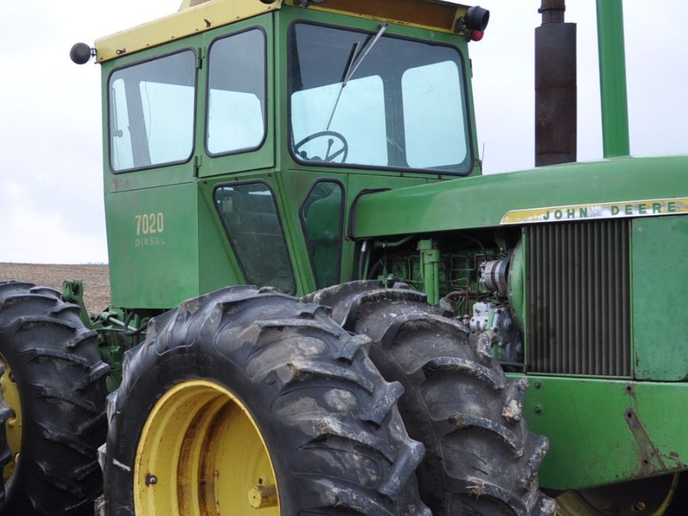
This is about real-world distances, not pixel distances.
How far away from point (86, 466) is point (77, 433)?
185mm

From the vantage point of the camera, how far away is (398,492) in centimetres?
348

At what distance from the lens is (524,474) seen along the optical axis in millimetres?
3789

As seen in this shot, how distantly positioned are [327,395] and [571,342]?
51.4 inches

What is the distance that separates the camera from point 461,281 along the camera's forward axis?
4960 millimetres

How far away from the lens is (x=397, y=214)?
503 cm

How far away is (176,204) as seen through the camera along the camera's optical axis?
5.65m

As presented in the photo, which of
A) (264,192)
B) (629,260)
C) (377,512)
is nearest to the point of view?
(377,512)

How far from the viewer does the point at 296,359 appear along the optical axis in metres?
3.64

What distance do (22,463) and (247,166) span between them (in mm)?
1897

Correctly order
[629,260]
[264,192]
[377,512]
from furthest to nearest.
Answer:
[264,192]
[629,260]
[377,512]

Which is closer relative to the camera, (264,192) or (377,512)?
(377,512)

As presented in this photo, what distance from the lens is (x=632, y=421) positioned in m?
4.17

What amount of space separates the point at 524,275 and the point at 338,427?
4.58ft

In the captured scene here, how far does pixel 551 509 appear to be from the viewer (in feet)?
12.6

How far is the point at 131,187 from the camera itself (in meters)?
6.00

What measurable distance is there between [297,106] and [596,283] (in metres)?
1.59

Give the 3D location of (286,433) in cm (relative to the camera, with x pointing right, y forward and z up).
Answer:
(-19, 357, -56)

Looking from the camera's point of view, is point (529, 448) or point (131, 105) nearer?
point (529, 448)

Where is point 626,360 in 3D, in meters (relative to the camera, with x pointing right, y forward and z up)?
(1.08, 4.31, -0.39)

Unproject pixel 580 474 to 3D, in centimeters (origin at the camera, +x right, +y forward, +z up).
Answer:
(90, 428, -83)

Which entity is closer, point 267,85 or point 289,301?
point 289,301

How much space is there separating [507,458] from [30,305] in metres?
3.03
